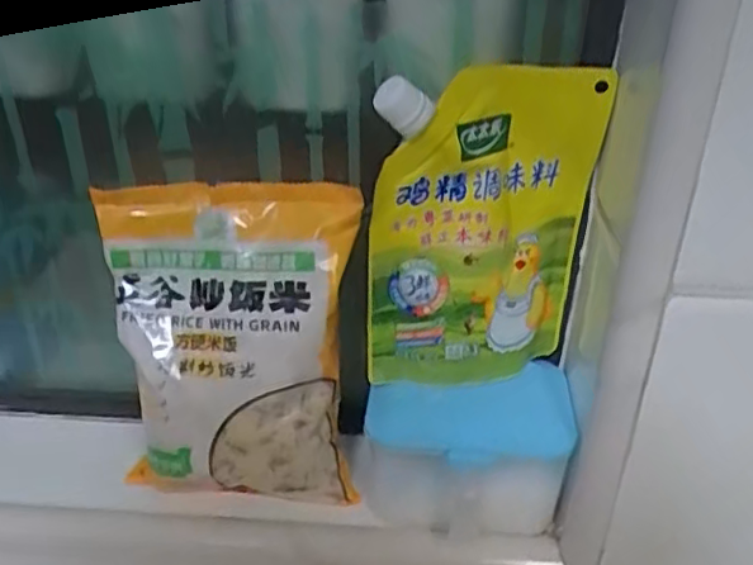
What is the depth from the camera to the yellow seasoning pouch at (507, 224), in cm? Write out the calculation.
Edges: (491, 64), (491, 380)
Actual span across the view ≈ 17.2 cm
Span in pixels = 380 - 64 = 316 px
Focal length ≈ 770 px
Depth = focal length * actual span / span in pixels = 770 * 17.2 / 316 = 41.9 cm
